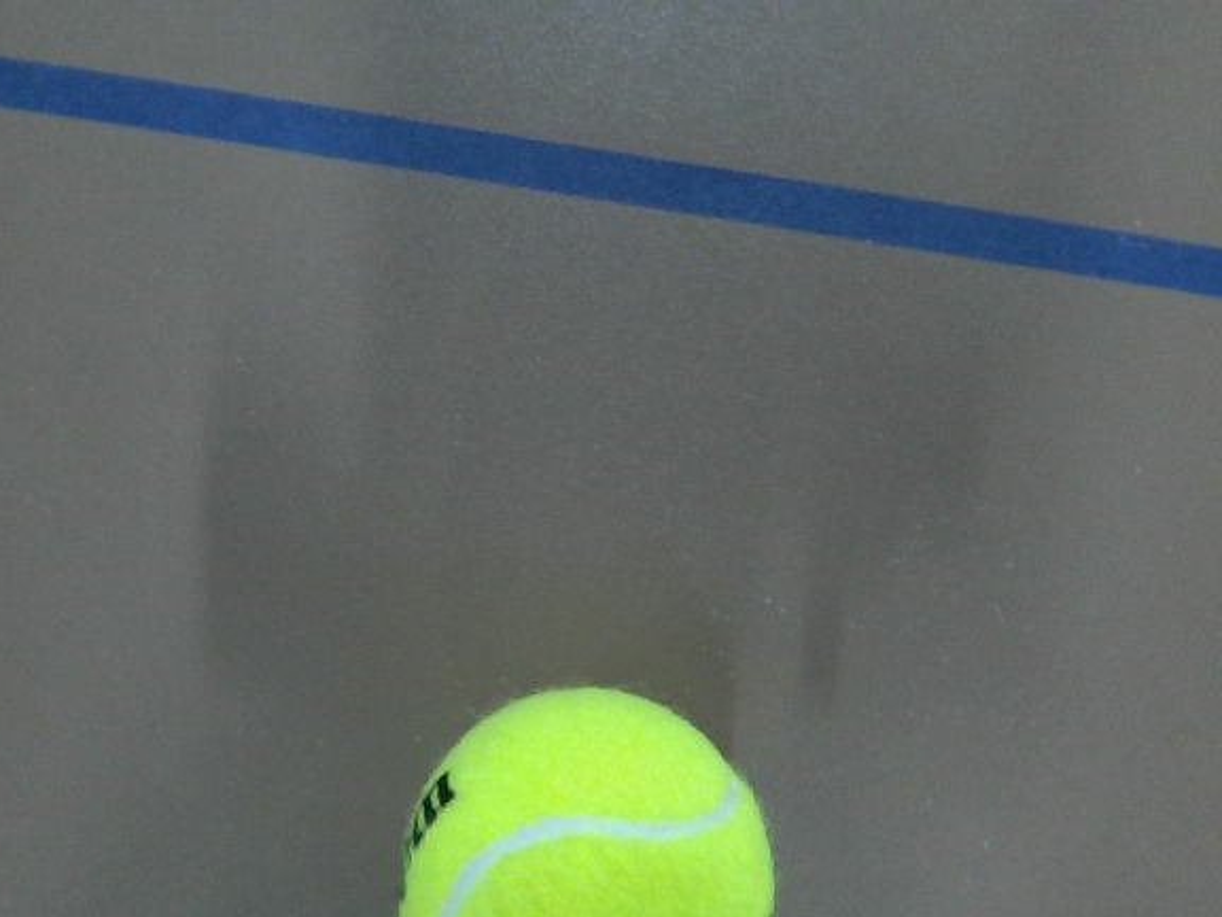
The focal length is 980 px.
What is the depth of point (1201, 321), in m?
0.210
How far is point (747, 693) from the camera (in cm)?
21.6
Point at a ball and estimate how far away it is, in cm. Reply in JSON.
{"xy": [586, 862], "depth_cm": 15.3}
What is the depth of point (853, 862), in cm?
21.9
